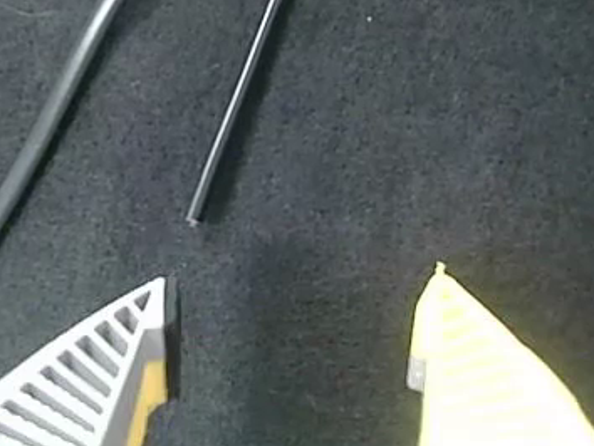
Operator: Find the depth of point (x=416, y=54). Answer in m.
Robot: 0.141
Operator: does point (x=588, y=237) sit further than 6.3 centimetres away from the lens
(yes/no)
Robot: yes
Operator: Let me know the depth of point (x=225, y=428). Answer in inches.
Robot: 5.7
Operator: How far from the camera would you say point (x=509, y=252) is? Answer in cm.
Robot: 14.2
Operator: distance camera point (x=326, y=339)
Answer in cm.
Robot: 14.3
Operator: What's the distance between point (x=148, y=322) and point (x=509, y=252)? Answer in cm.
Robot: 7.1
